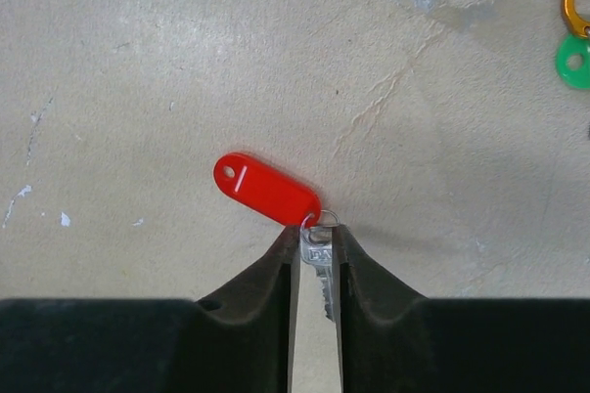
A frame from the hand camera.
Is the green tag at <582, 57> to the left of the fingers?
no
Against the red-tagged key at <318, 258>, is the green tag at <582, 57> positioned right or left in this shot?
right
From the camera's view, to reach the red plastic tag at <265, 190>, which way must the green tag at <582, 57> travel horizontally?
left
